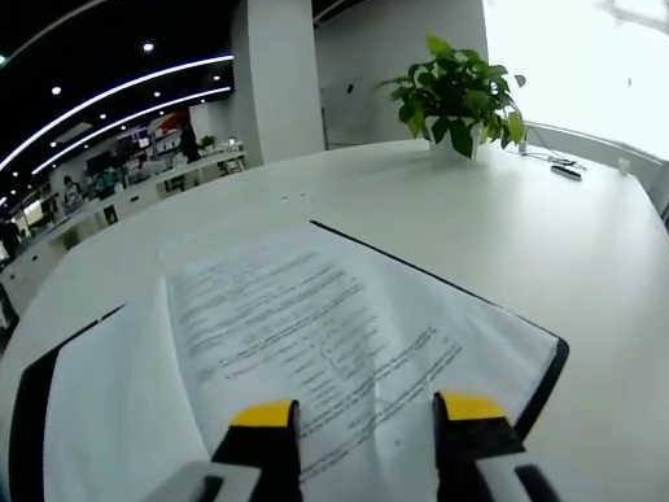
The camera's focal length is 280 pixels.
Prompt: Which would the camera see as farther away: pixel x=406, y=271 or the printed page seen at x=324, y=315?
Response: pixel x=406, y=271

Prompt: Depth reading at pixel x=228, y=192? Use millimeters.
Response: 642 millimeters

Prompt: How far is pixel x=480, y=196 from where the picture was taken? Use millimeters.
Response: 390 millimeters

Prompt: need distance pixel x=246, y=365 to the printed page seen at x=324, y=315
Use millimeters.
Response: 60 millimeters

Prompt: Could you estimate how far pixel x=136, y=217 is from the camera? Use millimeters.
Response: 678 millimeters

Prompt: How long would a straight line from pixel x=560, y=295 to pixel x=228, y=192 be? Use millimeters.
Response: 682 millimeters

Prompt: How far away from the viewer does pixel x=560, y=295 sit? Use millimeters.
Response: 165 millimeters

Prompt: Estimate depth: pixel x=345, y=84. Use millimeters.
Response: 3014 millimeters

